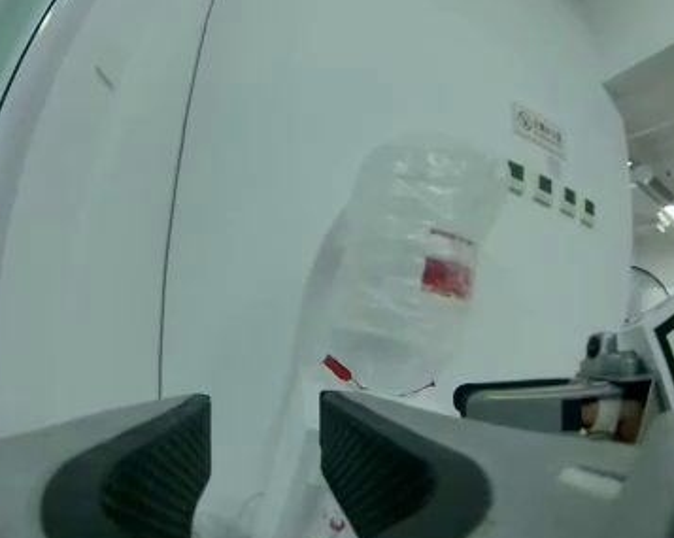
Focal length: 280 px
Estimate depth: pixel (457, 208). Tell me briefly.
45.9 cm, roughly.
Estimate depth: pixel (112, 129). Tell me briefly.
52.3 cm, roughly.
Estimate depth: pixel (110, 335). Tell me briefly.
53.3 cm, roughly.
